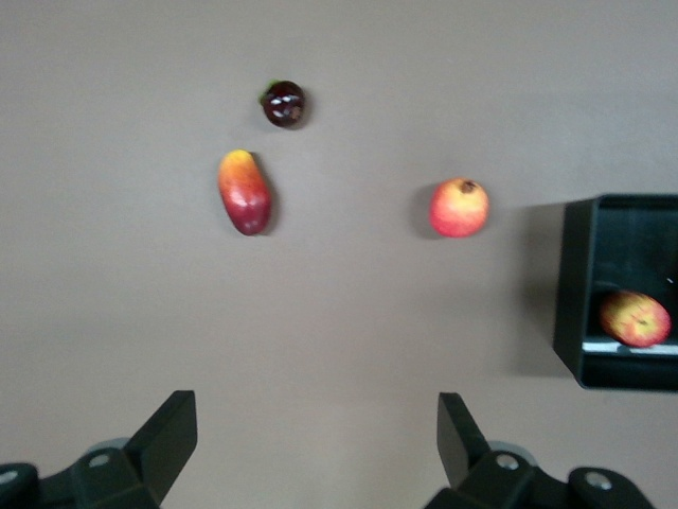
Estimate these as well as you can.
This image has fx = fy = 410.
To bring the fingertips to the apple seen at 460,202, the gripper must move 15.9 cm right, 10.3 cm up and 36.6 cm forward.
